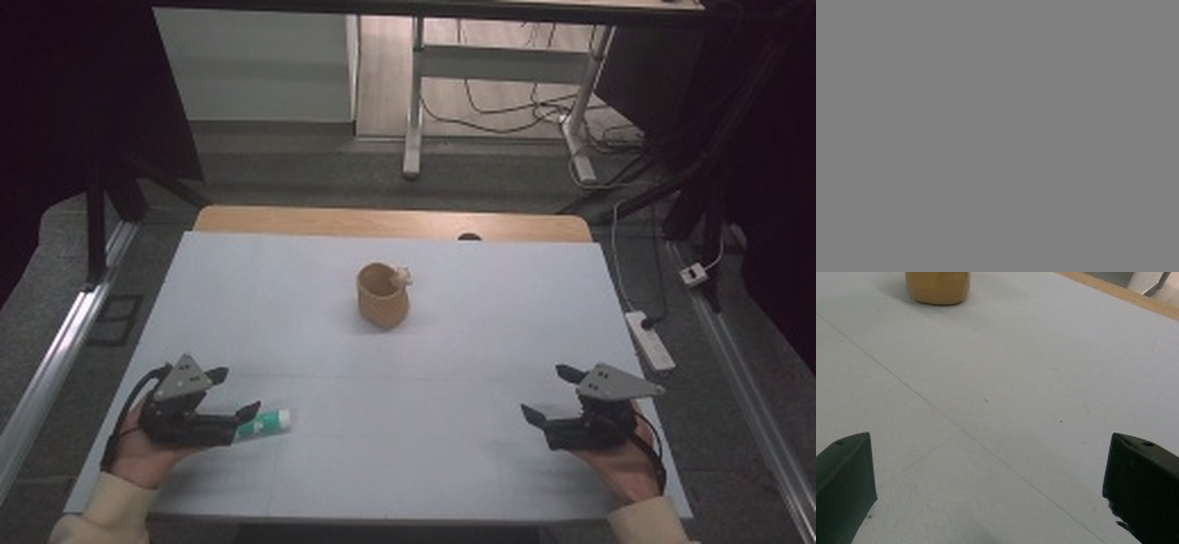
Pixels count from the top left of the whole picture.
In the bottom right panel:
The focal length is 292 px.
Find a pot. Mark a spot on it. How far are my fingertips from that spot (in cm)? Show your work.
Where the fingertips would meet: at (985, 449), depth ≈ 11.2 cm
Pot: at (938, 289), depth ≈ 29.6 cm
Ahead = object depth - fingertip depth = 29.6 - 11.2 = 18.4 cm
Right of the fingertips ≈ -3.4 cm
Down from the fingertips ≈ -15.2 cm
Total distance = √(ahead² + right² + down²) = √(18.4² + (-3.4)² + (-15.2)²) = 24.1 cm
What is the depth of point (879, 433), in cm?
19.0
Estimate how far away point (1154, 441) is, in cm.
20.3
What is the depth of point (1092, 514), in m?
0.162
